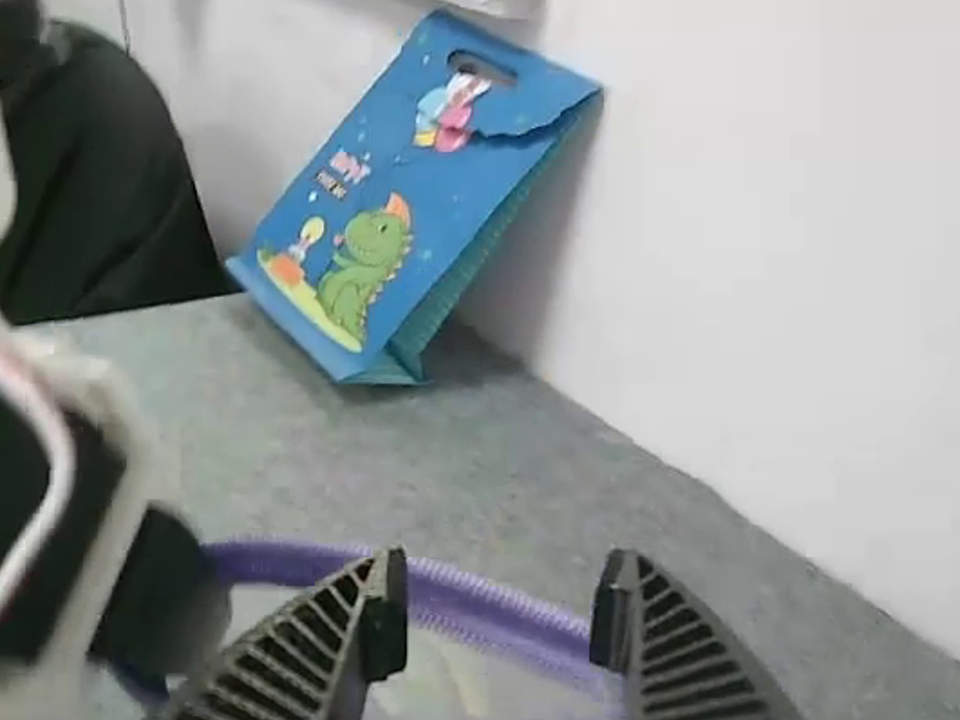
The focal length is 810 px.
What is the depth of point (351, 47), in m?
0.69
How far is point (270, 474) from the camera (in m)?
0.46
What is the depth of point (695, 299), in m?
0.54
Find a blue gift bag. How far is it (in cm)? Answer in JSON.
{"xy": [414, 196], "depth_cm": 58.5}
